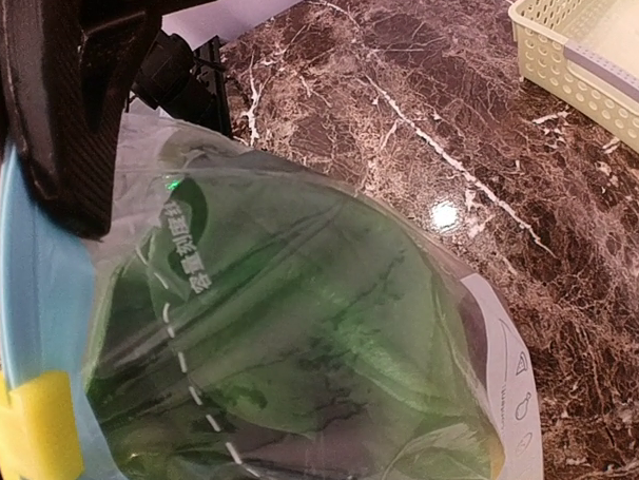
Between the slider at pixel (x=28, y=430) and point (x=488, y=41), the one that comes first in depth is the slider at pixel (x=28, y=430).
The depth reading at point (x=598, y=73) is 8 in.
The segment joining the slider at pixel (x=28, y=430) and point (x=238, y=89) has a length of 20 in.
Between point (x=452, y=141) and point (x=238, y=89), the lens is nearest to point (x=452, y=141).
